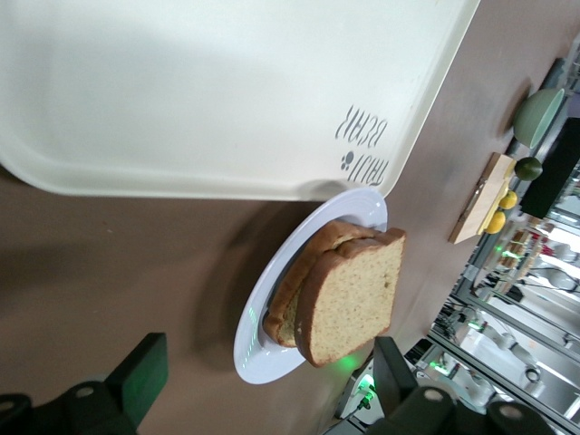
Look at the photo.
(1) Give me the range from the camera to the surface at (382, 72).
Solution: roughly 12.1 inches
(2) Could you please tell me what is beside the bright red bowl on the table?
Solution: The bowl is actually pale green, and there is a dark green fruit beside it.
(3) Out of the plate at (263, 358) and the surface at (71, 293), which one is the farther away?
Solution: the plate at (263, 358)
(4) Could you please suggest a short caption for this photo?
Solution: Tabletop with bread and a tray
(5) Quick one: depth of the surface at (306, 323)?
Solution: roughly 11.2 inches
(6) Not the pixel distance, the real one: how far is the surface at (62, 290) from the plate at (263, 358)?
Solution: roughly 7.9 inches
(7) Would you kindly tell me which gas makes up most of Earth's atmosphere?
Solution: Nitrogen
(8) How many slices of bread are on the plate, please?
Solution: There are two slices of bread on the plate.
